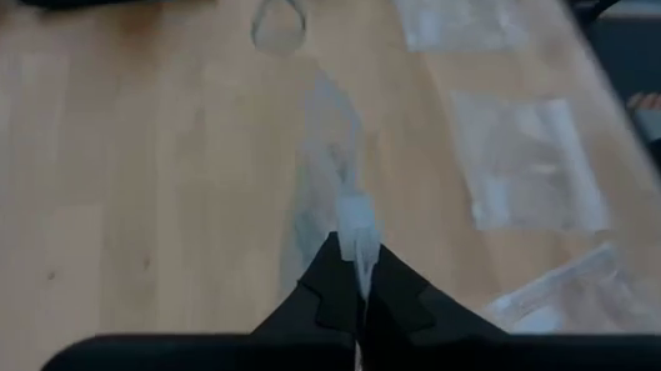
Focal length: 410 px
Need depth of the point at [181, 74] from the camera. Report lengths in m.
0.411
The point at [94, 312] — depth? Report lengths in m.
0.305
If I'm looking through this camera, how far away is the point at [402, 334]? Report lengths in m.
0.063
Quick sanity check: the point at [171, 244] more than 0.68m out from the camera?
No.
